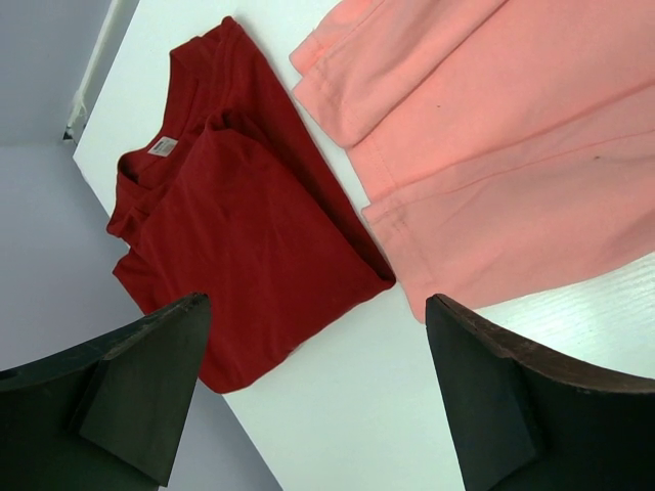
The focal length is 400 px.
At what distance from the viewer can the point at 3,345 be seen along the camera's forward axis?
1.295ft

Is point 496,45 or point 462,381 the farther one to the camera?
point 496,45

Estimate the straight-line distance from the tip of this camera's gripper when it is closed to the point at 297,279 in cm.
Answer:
16.9

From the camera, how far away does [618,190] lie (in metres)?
0.209

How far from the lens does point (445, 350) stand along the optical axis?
12.0cm

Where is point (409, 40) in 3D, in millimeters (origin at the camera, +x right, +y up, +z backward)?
(48, 128, -241)

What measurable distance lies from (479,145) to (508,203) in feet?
0.128

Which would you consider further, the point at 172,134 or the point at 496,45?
the point at 172,134

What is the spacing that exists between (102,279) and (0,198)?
0.465 feet

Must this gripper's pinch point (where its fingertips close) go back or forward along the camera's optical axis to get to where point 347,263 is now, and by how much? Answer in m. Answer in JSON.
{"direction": "forward", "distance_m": 0.142}

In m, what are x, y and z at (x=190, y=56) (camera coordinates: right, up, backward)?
(-0.114, 0.159, -0.325)

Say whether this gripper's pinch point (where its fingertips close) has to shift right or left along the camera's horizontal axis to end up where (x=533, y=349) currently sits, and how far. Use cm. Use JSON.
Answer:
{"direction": "right", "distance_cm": 5.1}

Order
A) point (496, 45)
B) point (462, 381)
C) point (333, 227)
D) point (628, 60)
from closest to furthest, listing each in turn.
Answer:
point (462, 381)
point (628, 60)
point (496, 45)
point (333, 227)

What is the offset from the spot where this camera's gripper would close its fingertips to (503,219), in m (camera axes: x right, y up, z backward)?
(0.111, 0.036, -0.094)

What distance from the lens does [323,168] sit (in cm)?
30.7

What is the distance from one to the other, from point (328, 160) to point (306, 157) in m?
0.017

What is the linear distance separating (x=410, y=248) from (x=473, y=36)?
13.5 cm

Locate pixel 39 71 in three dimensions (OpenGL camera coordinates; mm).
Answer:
(-317, 196, -431)

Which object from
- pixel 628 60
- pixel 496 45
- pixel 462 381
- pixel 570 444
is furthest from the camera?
pixel 496 45

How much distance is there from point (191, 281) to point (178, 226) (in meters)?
0.057

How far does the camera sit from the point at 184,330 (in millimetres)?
126

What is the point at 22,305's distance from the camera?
421 millimetres

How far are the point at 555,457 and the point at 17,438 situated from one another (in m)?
0.084

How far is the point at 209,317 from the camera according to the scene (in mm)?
153

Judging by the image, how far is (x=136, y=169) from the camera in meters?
0.421

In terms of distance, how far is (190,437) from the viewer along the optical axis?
0.467 meters

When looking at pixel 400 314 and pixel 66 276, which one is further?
pixel 66 276
